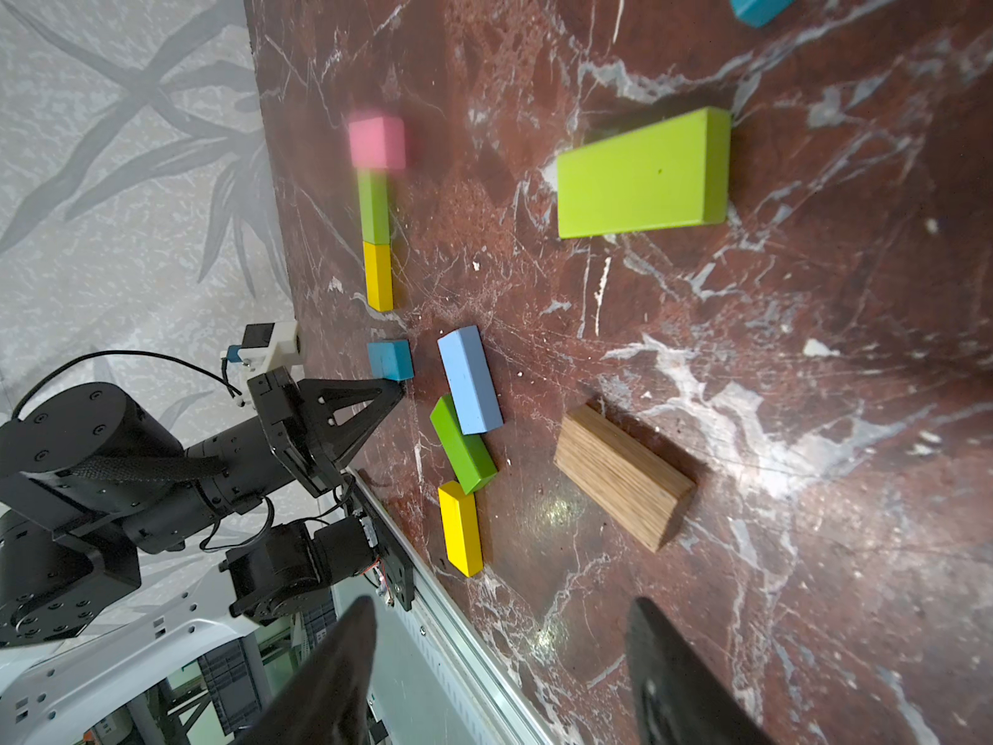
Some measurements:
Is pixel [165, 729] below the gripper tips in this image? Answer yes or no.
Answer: Yes.
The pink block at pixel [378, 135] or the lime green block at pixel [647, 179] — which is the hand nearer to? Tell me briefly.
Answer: Looks like the lime green block.
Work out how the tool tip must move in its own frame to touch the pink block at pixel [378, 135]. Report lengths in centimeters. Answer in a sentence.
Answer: Move the gripper 8 centimeters left, 10 centimeters up and 25 centimeters forward.
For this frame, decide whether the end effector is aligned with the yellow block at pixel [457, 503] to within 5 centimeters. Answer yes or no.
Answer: No.
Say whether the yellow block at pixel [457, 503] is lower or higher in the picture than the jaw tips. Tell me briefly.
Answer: In the picture, the yellow block at pixel [457, 503] appears higher than the jaw tips.
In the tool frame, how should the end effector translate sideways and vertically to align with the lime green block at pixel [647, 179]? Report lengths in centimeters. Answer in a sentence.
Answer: You'd move 5 centimeters right and 8 centimeters up.
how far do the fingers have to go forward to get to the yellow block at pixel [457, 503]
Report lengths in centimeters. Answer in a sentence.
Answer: It's 17 centimeters.
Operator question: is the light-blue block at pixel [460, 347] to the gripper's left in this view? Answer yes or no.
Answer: Yes.
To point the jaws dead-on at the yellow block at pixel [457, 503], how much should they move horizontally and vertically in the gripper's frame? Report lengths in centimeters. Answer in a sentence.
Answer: Shift 3 centimeters left and 13 centimeters down.
